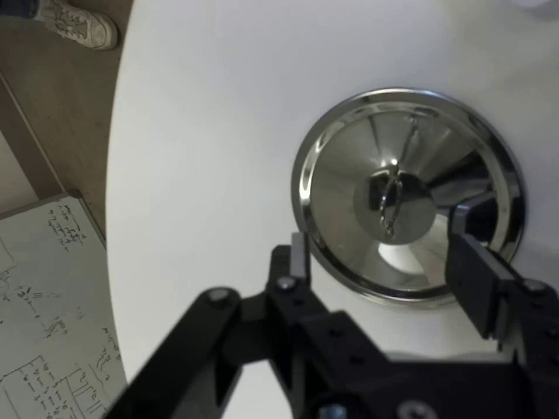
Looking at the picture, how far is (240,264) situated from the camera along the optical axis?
9.68 inches

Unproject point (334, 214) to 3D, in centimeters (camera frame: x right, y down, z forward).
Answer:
(2.6, 0.2, 19.7)

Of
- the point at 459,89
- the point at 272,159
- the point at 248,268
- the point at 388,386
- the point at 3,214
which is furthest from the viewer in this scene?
the point at 3,214

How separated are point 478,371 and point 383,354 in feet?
0.07

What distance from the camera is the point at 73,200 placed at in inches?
60.54

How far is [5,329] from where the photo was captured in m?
1.22

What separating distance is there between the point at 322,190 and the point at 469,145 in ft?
0.22

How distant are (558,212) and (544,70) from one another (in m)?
0.05

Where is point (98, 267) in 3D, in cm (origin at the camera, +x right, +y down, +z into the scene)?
(-62.3, 20.0, 150.7)

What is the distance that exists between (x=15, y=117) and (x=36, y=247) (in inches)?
20.61

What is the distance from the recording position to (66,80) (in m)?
1.44

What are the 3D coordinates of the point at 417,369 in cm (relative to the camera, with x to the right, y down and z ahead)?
(3.0, 3.5, 9.1)

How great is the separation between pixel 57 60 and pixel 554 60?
1590mm

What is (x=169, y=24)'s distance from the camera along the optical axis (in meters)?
0.22

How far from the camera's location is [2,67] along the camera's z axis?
1588 millimetres

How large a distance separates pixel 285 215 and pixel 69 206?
149.1 cm

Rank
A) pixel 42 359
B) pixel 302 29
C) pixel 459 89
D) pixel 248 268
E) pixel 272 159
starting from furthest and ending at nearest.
pixel 42 359
pixel 248 268
pixel 272 159
pixel 302 29
pixel 459 89

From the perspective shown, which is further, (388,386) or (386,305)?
(386,305)

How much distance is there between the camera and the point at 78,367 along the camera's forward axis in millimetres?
1316

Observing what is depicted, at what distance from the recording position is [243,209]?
232mm

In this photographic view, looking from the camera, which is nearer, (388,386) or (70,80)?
(388,386)

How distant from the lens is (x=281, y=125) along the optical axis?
20.3 cm

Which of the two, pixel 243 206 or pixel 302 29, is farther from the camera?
pixel 243 206
